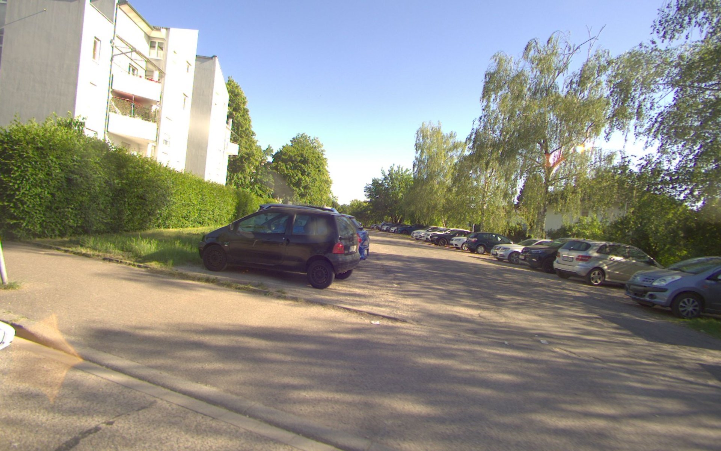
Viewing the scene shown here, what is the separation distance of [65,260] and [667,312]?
42.7 ft

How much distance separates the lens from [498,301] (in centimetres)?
767

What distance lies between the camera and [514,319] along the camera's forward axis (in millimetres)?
6349

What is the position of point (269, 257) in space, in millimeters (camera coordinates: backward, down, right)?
(-7355, 417, -1835)

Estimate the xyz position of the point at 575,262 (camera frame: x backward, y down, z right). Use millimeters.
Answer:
(-13491, 948, 7761)

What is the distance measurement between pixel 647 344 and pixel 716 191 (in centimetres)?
746

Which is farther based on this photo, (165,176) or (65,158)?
(165,176)

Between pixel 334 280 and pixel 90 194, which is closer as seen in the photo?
pixel 334 280

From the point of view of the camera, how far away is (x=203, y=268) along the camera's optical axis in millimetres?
7883

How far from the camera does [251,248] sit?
745cm

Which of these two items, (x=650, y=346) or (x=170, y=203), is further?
(x=170, y=203)

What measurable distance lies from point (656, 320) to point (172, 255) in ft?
33.9

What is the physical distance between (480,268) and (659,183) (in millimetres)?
7061

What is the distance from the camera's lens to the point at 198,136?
38.8m

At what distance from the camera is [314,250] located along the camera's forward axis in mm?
7128

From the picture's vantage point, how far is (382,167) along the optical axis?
72884 millimetres

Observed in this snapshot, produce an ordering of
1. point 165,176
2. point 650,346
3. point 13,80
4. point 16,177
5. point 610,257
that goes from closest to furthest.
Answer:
point 650,346
point 16,177
point 610,257
point 165,176
point 13,80

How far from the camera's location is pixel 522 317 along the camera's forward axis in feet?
21.3

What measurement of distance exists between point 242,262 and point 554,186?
2326 centimetres

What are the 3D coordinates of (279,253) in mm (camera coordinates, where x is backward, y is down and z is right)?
(-7319, 340, -1629)

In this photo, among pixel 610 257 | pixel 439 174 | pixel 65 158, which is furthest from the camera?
pixel 439 174

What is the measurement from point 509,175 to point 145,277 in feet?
81.9

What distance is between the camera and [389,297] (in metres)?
7.12
